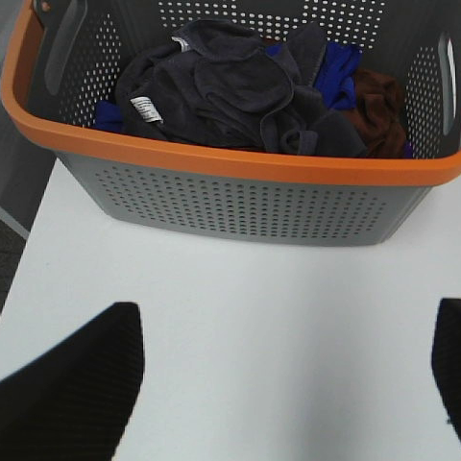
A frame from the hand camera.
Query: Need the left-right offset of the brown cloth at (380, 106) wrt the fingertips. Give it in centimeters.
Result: Something like 10.6 centimetres to the right.
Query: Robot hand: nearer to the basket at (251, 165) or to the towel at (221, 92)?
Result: Closer one's the basket.
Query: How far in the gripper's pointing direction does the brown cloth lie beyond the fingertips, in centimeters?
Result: About 41.2 centimetres along the axis.
